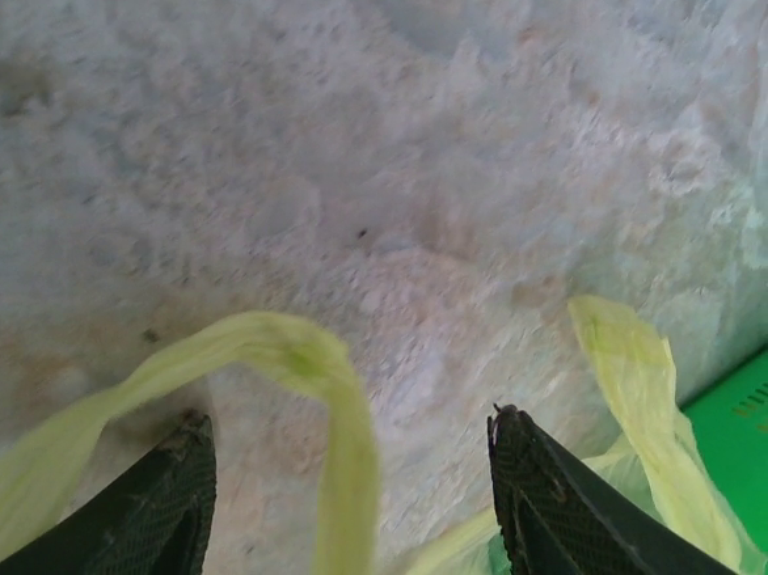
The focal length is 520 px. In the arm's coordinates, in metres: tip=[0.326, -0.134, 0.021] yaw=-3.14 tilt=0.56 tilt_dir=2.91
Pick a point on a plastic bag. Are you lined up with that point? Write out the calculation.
Plastic bag: at (653, 464)
Spot straight below the gripper: (314, 385)
Error right in the picture ≈ 0.110 m
Error up in the picture ≈ -0.074 m
Picture right, in the arm's axes = (cos(yaw), sin(yaw)) = (cos(-3.14), sin(-3.14)) = (-1.000, -0.002)
Picture up, in the arm's axes = (-sin(yaw), cos(yaw)) = (0.002, -1.000)
Move = error right * picture right + error up * picture up = 0.110 * (-1.000, -0.002) + (-0.074) * (0.002, -1.000) = (-0.110, 0.074) m
New position = tip + move = (0.326, -0.134) + (-0.110, 0.074) = (0.216, -0.060) m
Distance to move = sqrt((-0.110)^2 + 0.074^2) = 0.133 m
Lined up (within 0.02 m)? 0.133 >= 0.02, so no
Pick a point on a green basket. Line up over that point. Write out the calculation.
Green basket: at (729, 414)
Spot straight below the gripper: (314, 385)
Error right in the picture ≈ 0.212 m
Error up in the picture ≈ -0.123 m
Picture right, in the arm's axes = (cos(yaw), sin(yaw)) = (cos(-3.14), sin(-3.14)) = (-1.000, -0.002)
Picture up, in the arm's axes = (-sin(yaw), cos(yaw)) = (0.002, -1.000)
Move = error right * picture right + error up * picture up = 0.212 * (-1.000, -0.002) + (-0.123) * (0.002, -1.000) = (-0.212, 0.123) m
New position = tip + move = (0.326, -0.134) + (-0.212, 0.123) = (0.114, -0.011) m
Distance to move = sqrt((-0.212)^2 + 0.123^2) = 0.245 m
Lined up already (within 0.02 m)? 0.245 >= 0.02, so no
